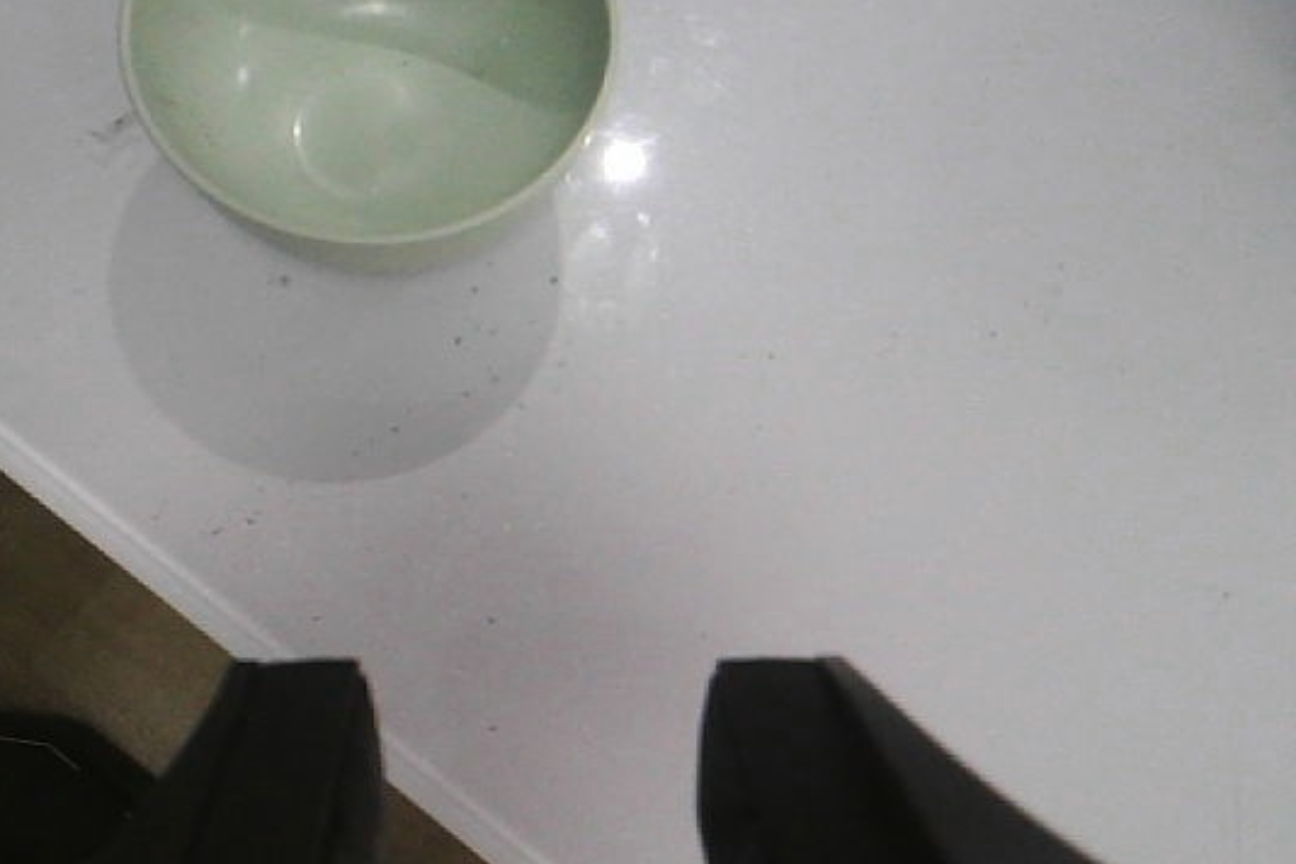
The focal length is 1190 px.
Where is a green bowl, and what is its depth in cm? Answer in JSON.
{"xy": [365, 57], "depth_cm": 38.9}
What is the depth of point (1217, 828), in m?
0.326
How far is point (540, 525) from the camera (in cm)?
34.2
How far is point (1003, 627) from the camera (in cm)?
34.1
